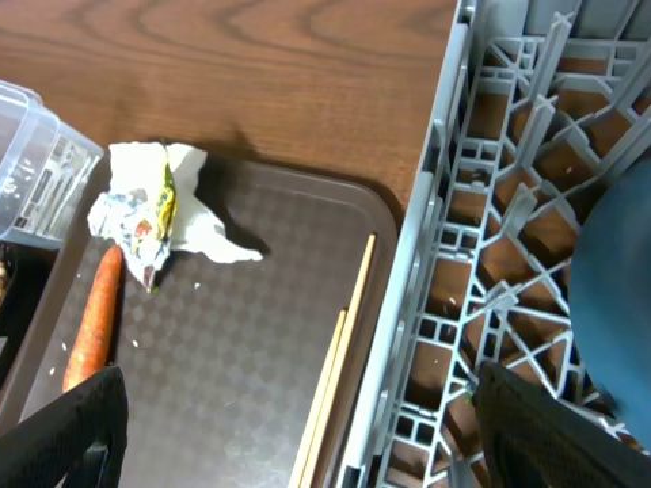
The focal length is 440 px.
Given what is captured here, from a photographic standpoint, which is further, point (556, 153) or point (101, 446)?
point (556, 153)

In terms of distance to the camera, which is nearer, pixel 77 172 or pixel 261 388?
pixel 261 388

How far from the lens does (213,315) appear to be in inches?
14.19

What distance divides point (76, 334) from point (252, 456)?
0.20 m

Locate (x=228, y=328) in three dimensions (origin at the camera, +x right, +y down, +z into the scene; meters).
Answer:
(-0.079, 0.069, 0.355)

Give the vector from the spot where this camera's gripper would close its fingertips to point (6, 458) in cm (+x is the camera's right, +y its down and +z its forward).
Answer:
(-3.9, -0.5, -3.7)

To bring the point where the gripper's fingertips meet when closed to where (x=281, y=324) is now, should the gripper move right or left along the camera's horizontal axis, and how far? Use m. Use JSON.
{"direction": "left", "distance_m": 0.030}

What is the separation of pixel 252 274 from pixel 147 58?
271mm

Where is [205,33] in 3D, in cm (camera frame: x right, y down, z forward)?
(-12.3, -21.5, 44.1)

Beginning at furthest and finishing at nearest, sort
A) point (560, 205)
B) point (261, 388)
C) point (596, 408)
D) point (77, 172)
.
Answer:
1. point (77, 172)
2. point (261, 388)
3. point (560, 205)
4. point (596, 408)

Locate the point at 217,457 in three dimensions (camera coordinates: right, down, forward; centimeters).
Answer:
(-8.2, 16.3, 33.2)

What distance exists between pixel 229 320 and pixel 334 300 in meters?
0.09

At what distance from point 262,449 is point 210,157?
0.25m

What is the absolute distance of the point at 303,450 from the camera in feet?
1.04

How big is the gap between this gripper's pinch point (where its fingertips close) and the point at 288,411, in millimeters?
250

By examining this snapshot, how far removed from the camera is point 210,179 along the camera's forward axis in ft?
1.29

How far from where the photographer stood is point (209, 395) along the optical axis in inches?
13.60

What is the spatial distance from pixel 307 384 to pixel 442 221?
155mm

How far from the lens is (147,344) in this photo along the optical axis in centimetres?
36.9

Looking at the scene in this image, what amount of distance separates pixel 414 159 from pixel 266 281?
154 millimetres

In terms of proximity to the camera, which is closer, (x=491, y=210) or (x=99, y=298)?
(x=491, y=210)

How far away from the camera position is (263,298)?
0.35 m

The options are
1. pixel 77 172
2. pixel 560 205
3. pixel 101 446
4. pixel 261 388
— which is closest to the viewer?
pixel 101 446

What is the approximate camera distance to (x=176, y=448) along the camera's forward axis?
0.34m

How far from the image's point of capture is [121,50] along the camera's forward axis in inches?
18.32

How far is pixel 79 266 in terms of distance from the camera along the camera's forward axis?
16.00 inches

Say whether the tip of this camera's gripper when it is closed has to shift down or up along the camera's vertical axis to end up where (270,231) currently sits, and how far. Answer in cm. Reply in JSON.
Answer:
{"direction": "up", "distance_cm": 4.5}
